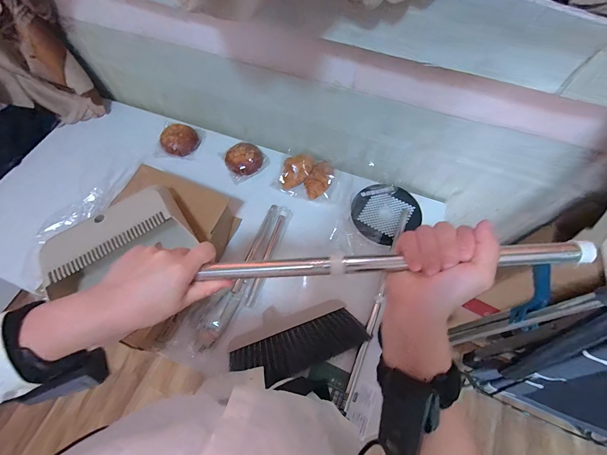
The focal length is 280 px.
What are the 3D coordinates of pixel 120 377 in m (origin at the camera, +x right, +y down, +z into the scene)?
(-0.342, 0.281, 0.531)

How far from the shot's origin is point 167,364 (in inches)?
22.22

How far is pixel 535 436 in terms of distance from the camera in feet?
3.488

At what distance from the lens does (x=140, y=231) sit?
54.0 cm

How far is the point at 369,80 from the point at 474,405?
129.1cm

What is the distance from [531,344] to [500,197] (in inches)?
15.30

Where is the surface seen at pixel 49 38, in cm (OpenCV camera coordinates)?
(-68.8, -51.4, 77.3)

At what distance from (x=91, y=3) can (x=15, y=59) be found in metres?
0.347

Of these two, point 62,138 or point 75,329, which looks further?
point 62,138

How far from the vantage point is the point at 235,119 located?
2.721 ft

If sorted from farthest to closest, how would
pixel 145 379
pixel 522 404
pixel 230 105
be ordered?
pixel 522 404 → pixel 230 105 → pixel 145 379

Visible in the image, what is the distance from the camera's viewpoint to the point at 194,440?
8.61 inches

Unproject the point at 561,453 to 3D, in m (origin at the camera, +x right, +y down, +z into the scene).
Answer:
(0.949, 0.831, 1.047)

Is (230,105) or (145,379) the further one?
(230,105)

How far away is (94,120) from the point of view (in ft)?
2.946

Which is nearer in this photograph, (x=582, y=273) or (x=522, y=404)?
(x=582, y=273)

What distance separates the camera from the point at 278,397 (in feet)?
1.016

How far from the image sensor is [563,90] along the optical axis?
43.4 centimetres

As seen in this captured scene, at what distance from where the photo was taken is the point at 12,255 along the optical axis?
0.824m

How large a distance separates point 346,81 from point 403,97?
0.424 ft

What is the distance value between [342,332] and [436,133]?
0.492m

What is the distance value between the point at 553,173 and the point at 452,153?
0.193 metres

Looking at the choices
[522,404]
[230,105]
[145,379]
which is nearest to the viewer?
[145,379]
